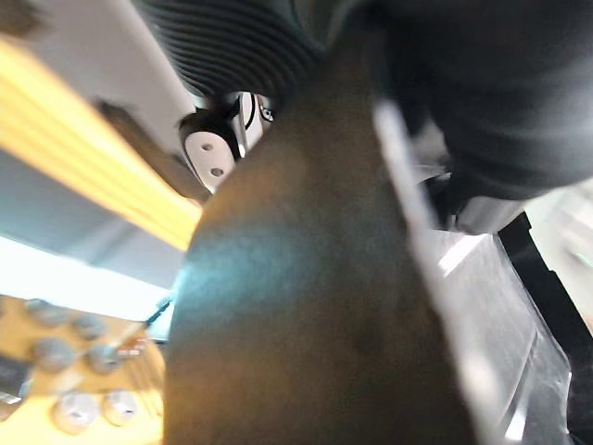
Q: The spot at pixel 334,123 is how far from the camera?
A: Approx. 5.4 centimetres
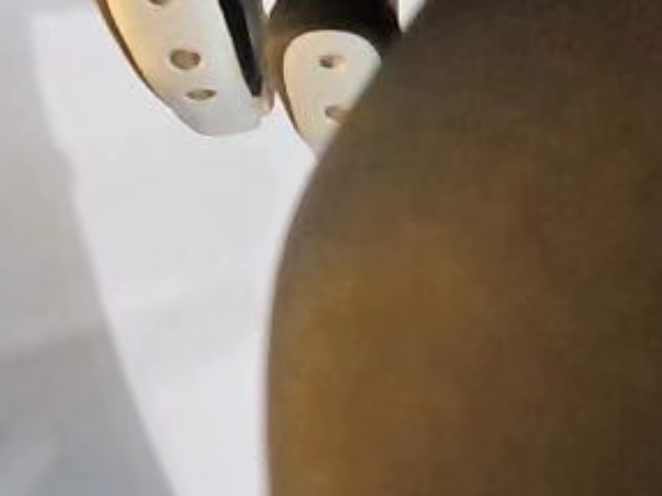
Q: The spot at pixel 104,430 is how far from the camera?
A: Approx. 72.2 centimetres
